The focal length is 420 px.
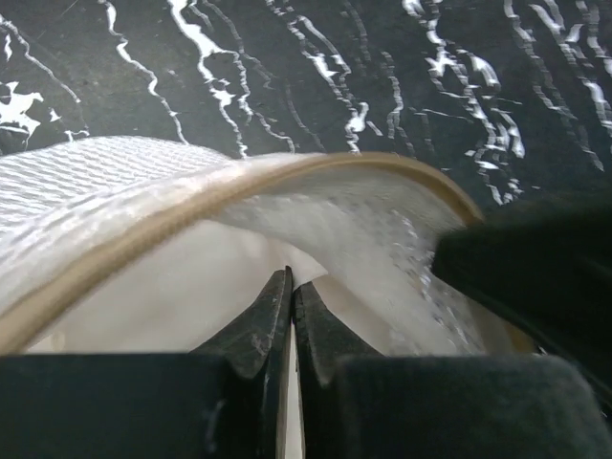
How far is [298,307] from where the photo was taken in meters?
0.109

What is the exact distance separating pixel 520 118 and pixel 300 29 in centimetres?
17.3

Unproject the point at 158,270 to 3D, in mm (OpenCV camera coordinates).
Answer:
(-67, 18, 185)

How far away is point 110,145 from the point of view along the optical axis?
0.643 feet

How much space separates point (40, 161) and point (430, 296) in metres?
0.176

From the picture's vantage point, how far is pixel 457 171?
274 millimetres

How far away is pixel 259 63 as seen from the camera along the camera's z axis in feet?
0.764

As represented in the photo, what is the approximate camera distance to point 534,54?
31.5 cm

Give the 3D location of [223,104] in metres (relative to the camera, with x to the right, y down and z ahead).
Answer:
(-0.045, -0.067, 0.222)

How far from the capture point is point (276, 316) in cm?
10.0

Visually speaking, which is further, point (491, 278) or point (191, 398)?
point (491, 278)

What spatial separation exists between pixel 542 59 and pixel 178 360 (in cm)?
37.1

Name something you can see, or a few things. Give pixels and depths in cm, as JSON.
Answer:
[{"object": "bra", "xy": [167, 301], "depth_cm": 18.5}]

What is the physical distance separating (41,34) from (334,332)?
0.204 meters

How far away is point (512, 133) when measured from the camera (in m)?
0.296

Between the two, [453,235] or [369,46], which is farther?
[369,46]

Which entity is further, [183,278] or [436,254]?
[183,278]

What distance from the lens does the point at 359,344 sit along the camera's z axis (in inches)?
3.33
